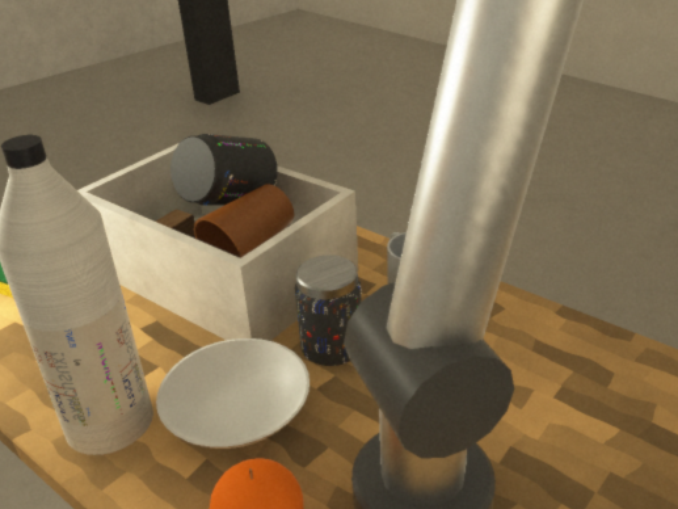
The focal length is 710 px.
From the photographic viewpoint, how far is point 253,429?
70.8 centimetres

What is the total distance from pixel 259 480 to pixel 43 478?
264 mm

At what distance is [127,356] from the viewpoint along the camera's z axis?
670 millimetres

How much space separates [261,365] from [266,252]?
0.123 metres

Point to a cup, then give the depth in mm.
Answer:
(245, 221), 816 mm

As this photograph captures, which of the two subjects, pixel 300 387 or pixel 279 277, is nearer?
pixel 300 387

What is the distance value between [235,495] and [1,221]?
289 mm

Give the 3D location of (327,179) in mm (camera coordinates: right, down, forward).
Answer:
(-47, -307, 2884)

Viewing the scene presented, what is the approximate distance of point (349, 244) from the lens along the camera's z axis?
89.9 cm

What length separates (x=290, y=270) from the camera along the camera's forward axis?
81.5cm

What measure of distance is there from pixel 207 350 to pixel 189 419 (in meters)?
0.081

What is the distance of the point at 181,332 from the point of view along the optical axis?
849 mm

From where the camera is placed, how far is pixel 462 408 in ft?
1.669

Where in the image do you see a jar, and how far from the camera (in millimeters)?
[220, 168], 830 millimeters

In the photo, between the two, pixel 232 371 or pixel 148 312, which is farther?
pixel 148 312

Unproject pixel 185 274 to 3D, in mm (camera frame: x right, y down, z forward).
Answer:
(-177, 24, 821)

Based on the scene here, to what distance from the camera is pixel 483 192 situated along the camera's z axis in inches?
17.26

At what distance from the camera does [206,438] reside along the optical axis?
696 mm
